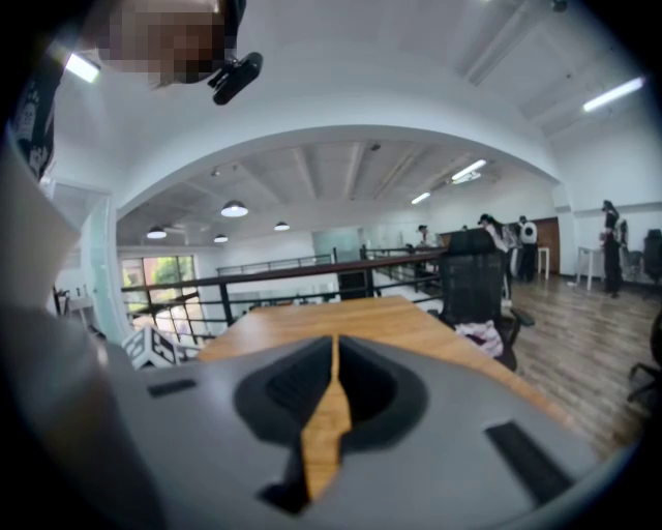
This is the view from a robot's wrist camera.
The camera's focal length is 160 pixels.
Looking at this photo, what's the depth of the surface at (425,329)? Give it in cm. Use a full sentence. The surface at (425,329) lies at roughly 52.8 centimetres from the camera.
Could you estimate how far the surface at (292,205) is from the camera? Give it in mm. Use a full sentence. The distance between the lens and the surface at (292,205) is 6463 millimetres.
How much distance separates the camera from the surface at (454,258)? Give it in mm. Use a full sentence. The surface at (454,258) has a depth from the camera of 971 millimetres.
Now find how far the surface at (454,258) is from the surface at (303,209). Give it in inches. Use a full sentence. A straight line from the surface at (303,209) to the surface at (454,258) would be 251.0 inches long.
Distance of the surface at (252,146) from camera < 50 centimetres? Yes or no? no
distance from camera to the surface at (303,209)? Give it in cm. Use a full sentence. The distance between the lens and the surface at (303,209) is 652.5 centimetres.
